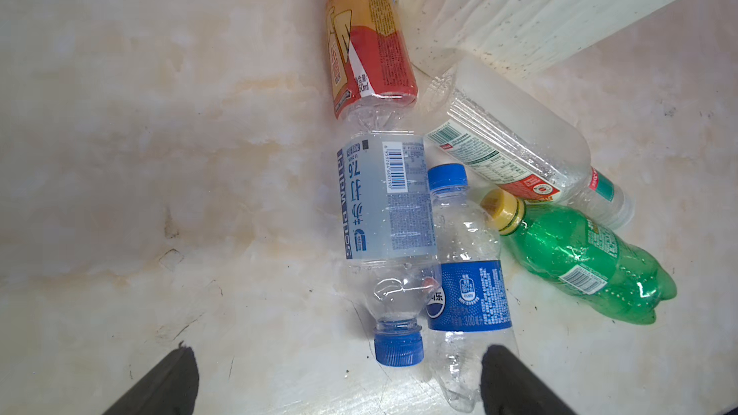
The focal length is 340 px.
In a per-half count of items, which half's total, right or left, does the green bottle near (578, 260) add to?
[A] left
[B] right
[B]
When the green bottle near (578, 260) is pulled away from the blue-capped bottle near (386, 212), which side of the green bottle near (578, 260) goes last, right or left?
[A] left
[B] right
[A]
